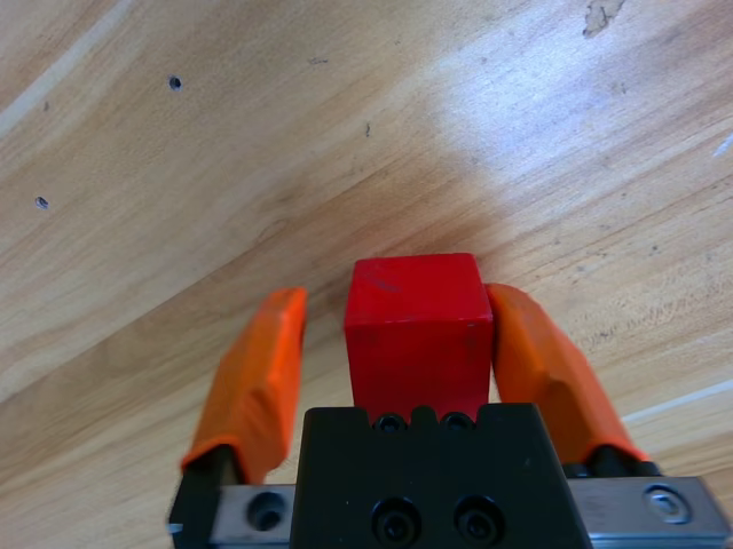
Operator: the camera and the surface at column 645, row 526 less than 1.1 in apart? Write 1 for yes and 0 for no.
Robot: 0
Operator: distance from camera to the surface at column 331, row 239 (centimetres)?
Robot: Roughly 15.4 cm
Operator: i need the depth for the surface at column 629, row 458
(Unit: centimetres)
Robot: Roughly 8.3 cm
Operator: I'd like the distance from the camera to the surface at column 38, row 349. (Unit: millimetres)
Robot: Roughly 186 mm
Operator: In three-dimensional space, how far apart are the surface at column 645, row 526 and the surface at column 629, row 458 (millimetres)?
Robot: Roughly 19 mm
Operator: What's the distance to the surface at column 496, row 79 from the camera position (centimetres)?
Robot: Roughly 12.6 cm
